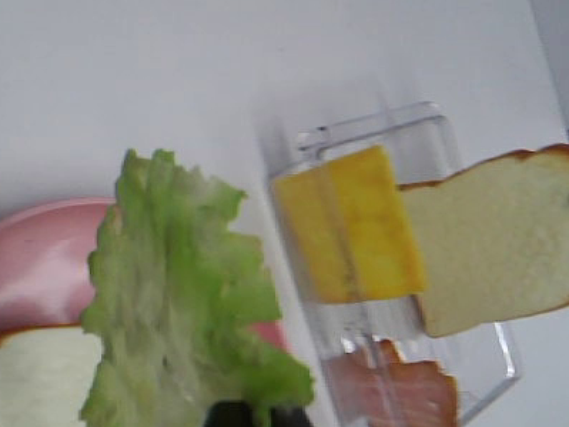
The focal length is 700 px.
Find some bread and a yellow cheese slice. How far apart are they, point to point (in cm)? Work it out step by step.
Bread: pixel (519, 233), depth ~ 43.1 cm
Yellow cheese slice: pixel (342, 207), depth ~ 38.1 cm
Difference in the image plane ~ 11.5 cm
Depth difference = 43.1 - 38.1 = 5.0 cm
Straight-line distance = sqrt(difference in the image plane**2 + depth difference**2) = sqrt(11.5**2 + 5.0**2) = 12.5 cm
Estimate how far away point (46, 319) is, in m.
0.314
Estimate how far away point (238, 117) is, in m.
0.416
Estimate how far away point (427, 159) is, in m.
0.490
